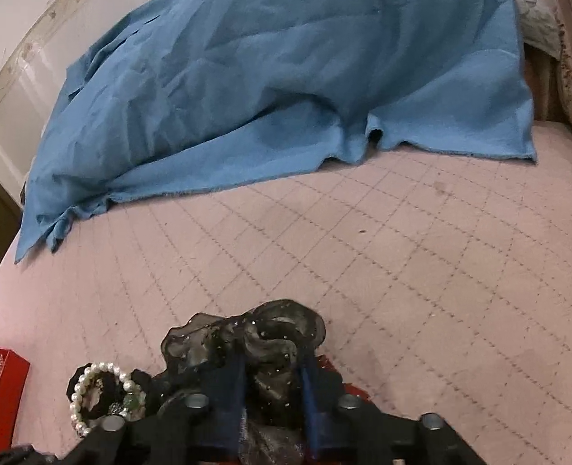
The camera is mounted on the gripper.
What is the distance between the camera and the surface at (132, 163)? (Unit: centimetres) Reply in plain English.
The surface at (132, 163) appears at a camera distance of 38.2 cm.

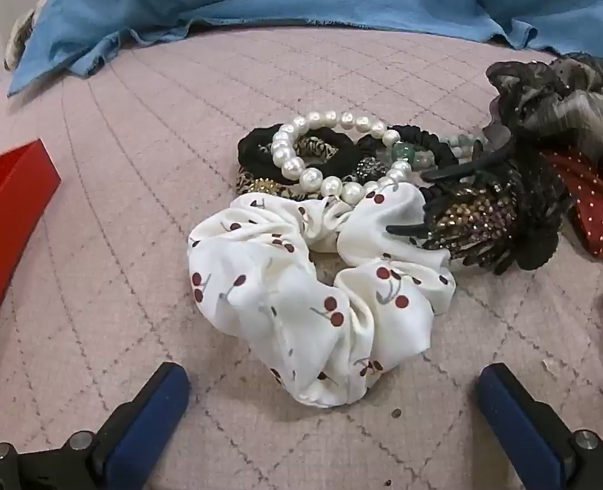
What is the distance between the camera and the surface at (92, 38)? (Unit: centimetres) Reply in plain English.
The surface at (92, 38) appears at a camera distance of 35.7 cm.

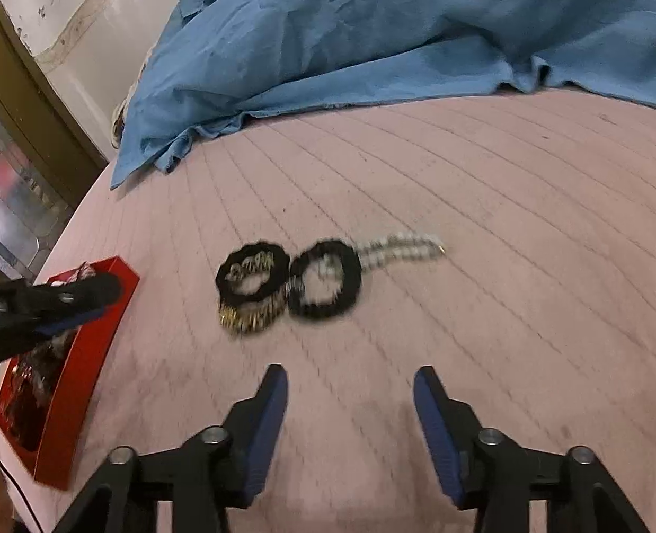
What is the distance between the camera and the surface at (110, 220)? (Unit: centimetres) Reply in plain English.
The surface at (110, 220) appears at a camera distance of 46.1 cm.

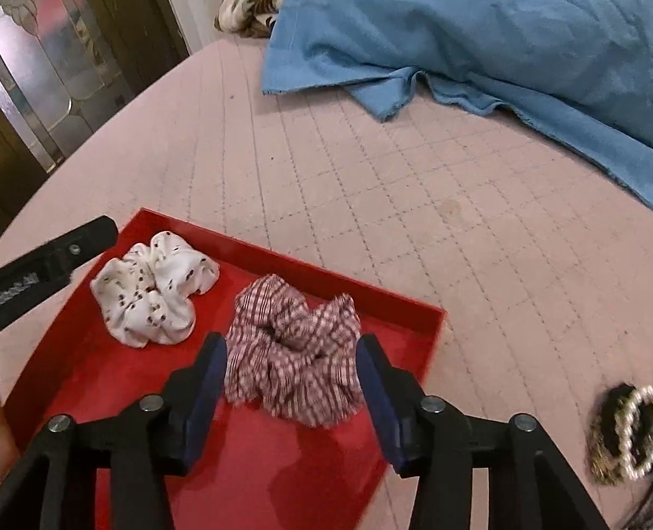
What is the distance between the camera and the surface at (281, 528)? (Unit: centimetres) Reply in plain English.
The surface at (281, 528) appears at a camera distance of 13.0 cm.

